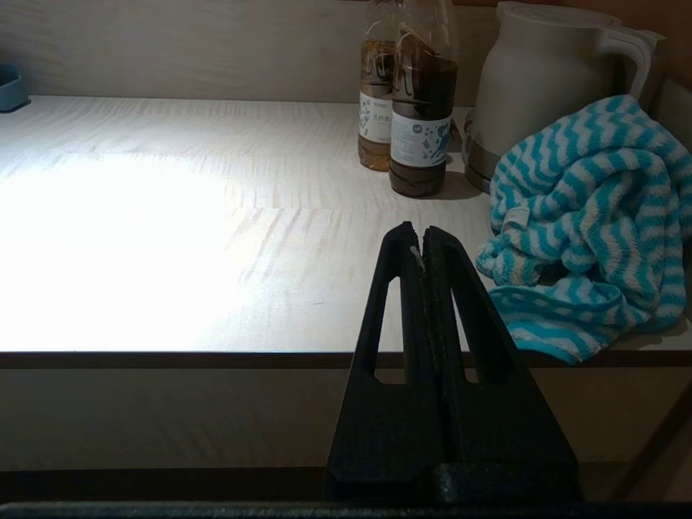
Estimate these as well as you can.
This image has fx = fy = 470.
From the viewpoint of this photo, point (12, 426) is 405 mm away.
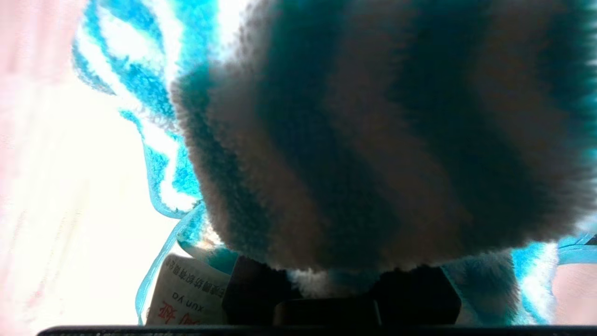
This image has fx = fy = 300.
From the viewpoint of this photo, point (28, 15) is 131 mm away.
